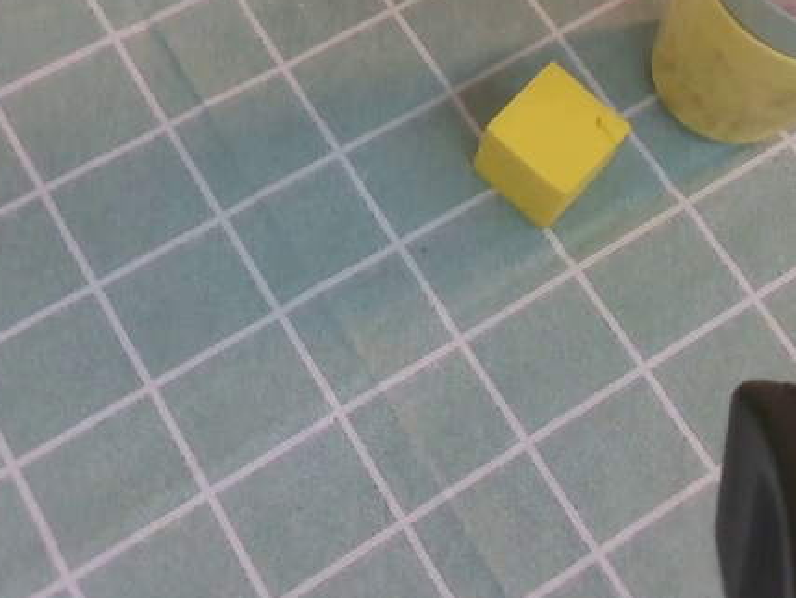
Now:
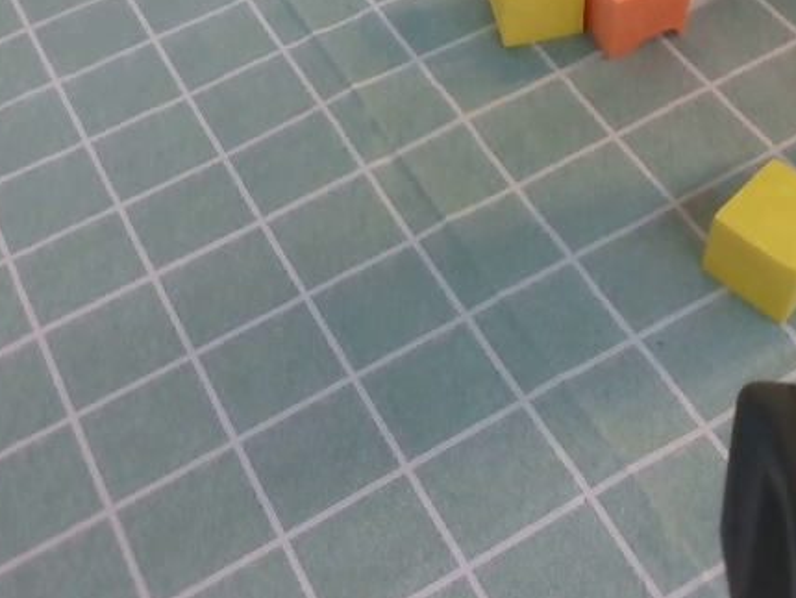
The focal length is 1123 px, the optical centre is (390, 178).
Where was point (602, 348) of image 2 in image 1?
[364, 255]
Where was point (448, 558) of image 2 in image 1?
[191, 483]
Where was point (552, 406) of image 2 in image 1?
[308, 318]
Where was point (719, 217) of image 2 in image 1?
[493, 127]
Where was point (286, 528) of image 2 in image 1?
[15, 455]
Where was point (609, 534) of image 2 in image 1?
[357, 453]
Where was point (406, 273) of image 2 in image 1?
[158, 165]
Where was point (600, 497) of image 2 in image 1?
[350, 415]
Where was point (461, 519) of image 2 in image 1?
[207, 441]
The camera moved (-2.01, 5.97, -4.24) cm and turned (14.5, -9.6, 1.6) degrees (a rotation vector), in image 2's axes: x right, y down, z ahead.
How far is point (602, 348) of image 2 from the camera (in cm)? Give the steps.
In image 1: (364, 255)
Lens distortion: small
With the camera's turn undone = (364, 255) rotated by (-14.5, 9.6, -1.6) degrees = (564, 553)
Parallax in y = 553 - 348 = 205 px
Pixels from centre = 553 - 178 = 375 px
Depth = (focal length · move down - pixels from centre · move ahead) / parallax = (1123 · 5.97 - 375 · (-4.24)) / 205 = (6704.31 - (-1590)) / 205 = 8294.31 / 205 = 40.5 cm
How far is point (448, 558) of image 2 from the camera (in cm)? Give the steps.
In image 1: (191, 483)
Lens distortion: small
With the camera's turn undone = (191, 483) rotated by (-14.5, 9.6, -1.6) degrees = (385, 814)
Parallax in y = 814 - 558 = 256 px
Pixels from centre = 814 - 178 = 636 px
Depth = (focal length · move down - pixels from centre · move ahead) / parallax = (1123 · 5.97 - 636 · (-4.24)) / 256 = (6704.31 - (-2696.64)) / 256 = 9400.95 / 256 = 36.7 cm
